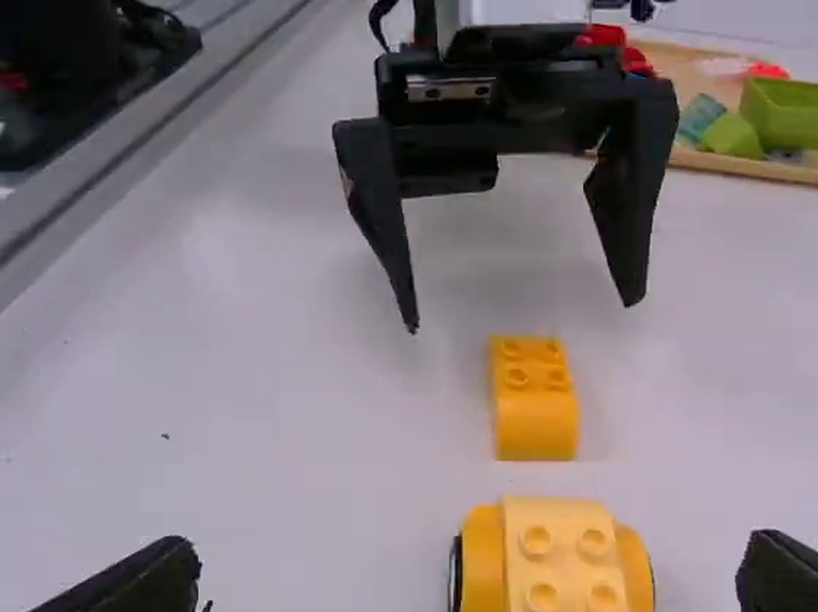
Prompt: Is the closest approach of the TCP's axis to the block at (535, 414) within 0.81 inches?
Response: no

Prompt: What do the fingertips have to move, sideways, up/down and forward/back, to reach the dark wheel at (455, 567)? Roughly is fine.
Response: 0 inches left; 2 inches down; 2 inches forward

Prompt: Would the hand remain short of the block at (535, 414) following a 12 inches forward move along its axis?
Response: no

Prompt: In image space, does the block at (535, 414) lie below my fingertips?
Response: no

